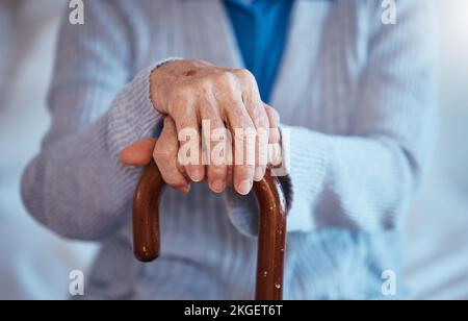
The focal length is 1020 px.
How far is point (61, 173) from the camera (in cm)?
100.6
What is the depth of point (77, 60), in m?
1.064
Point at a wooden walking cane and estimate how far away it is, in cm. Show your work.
Location: (264, 238)
Edges: (133, 206), (284, 245)
Apparent span = sqrt((284 - 133)^2 + (245 - 206)^2) = 156 px
Actual span: about 12.8 cm
Depth = focal length * actual span / apparent span = 1020 * 12.8 / 156 = 83.7 cm
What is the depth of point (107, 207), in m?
0.978
